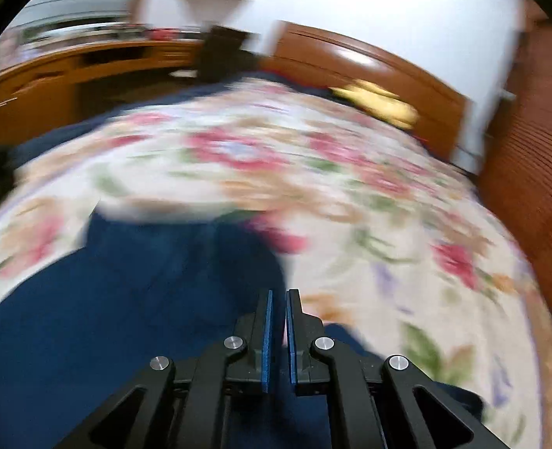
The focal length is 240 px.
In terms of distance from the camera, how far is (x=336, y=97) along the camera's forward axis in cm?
115.5

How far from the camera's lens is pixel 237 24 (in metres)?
1.310

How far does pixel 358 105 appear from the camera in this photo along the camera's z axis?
1122mm

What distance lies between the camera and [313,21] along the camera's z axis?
1.214 metres

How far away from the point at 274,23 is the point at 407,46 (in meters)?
0.906

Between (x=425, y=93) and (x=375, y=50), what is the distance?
0.427 meters

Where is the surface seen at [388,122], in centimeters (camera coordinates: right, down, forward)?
(58.6, -53.2, 110.9)

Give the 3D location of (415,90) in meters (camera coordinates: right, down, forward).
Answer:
(0.905, -0.875, 1.240)

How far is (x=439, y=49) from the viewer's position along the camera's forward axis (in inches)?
41.52

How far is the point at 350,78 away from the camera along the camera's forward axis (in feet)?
4.320

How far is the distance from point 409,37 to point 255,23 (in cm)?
105.4

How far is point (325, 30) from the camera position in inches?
48.28

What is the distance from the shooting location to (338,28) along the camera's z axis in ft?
3.949

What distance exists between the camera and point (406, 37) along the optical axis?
110.1cm

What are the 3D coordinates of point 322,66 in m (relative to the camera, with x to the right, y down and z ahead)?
(0.296, -1.025, 1.343)
